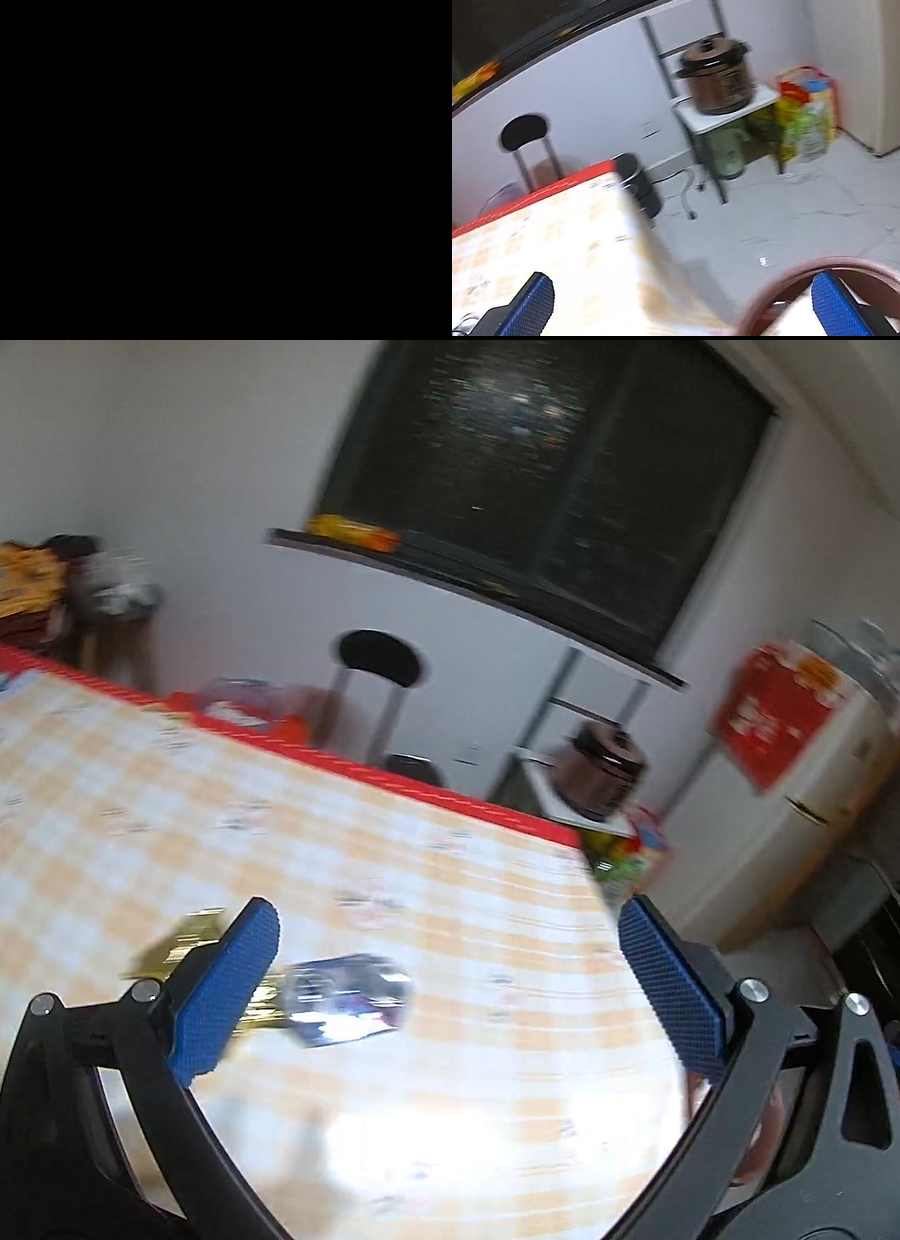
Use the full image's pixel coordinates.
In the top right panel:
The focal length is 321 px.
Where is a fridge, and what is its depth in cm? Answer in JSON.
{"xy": [883, 7], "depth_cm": 87.8}
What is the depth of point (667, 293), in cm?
41.7
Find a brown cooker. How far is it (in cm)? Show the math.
Pixel: (718, 78)
Edge pixels: (683, 80), (749, 70)
Size in pixels = sqrt((749 - 683)^2 + (80 - 70)^2) = 67 px
Physical size: about 25.4 cm
Depth = focal length * physical size / size in pixels = 321 * 25.4 / 67 = 121.7 cm
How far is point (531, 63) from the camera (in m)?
1.23
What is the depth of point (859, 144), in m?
1.47
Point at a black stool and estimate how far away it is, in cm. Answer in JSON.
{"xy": [524, 132], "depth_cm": 110.8}
